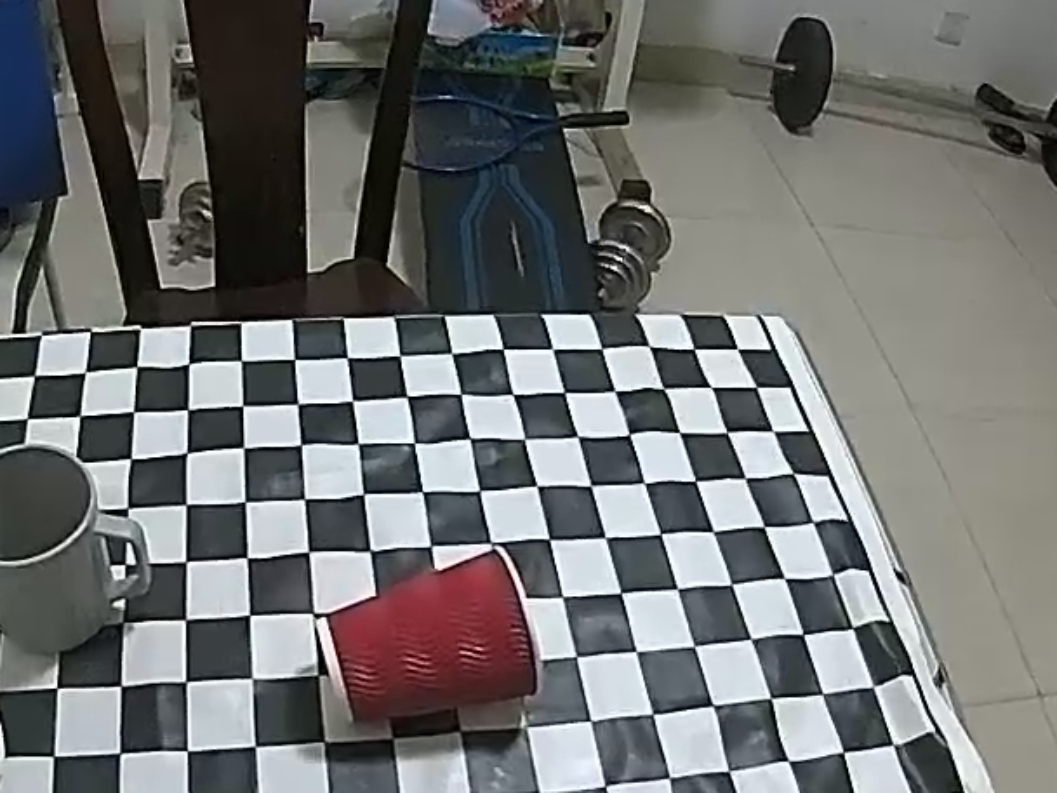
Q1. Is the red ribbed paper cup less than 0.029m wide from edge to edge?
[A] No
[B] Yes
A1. A

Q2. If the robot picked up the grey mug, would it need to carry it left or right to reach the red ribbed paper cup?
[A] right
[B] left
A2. A

